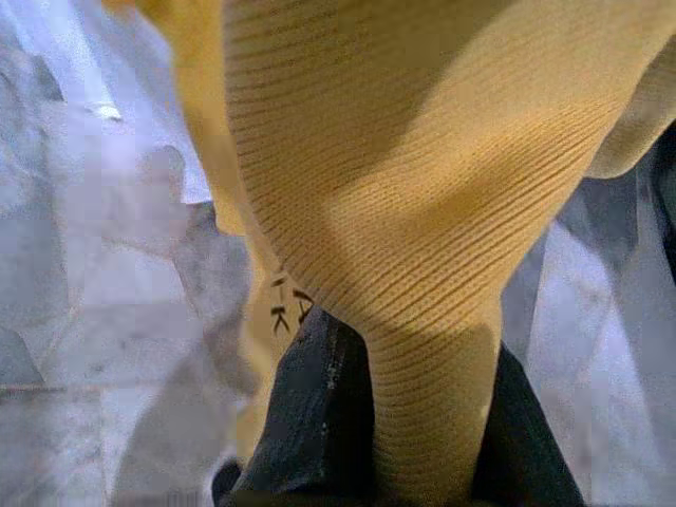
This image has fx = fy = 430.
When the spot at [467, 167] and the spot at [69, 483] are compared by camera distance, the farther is the spot at [69, 483].
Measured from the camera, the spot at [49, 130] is 738 mm away.
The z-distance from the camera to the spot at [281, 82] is 56 mm.
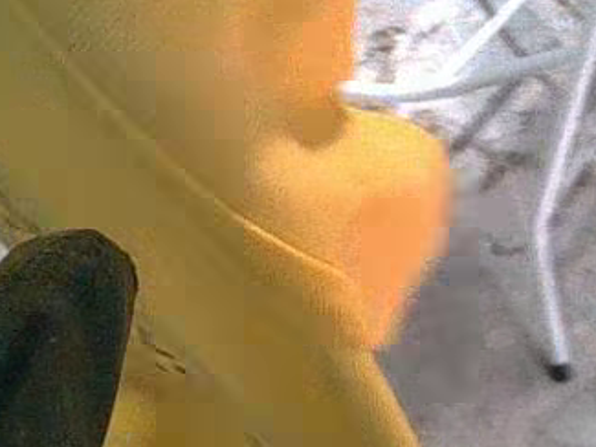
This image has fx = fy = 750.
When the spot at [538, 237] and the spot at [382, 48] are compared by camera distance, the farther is the spot at [382, 48].
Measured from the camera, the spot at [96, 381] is 90 mm away.
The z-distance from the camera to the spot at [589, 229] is 1103 mm.
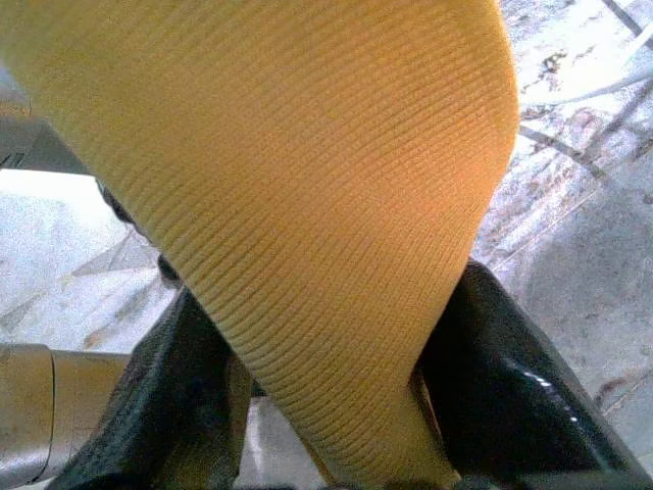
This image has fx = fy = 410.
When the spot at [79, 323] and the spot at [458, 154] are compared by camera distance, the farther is the spot at [79, 323].
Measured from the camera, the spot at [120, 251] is 834 mm away.
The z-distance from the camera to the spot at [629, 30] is 928 mm.
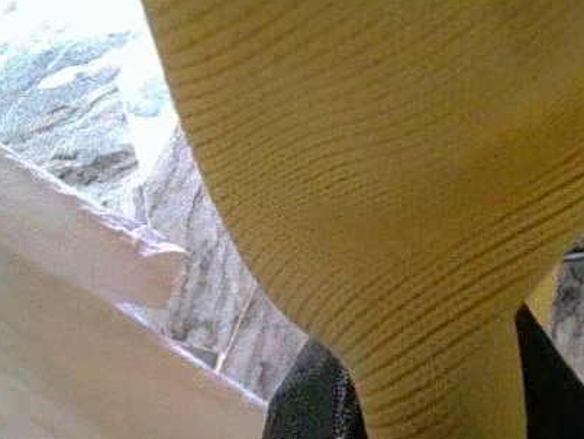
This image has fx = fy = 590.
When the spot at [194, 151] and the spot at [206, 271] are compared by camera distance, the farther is the spot at [206, 271].
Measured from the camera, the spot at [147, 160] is 1185 mm away.
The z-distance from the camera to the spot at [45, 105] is 1357 mm.
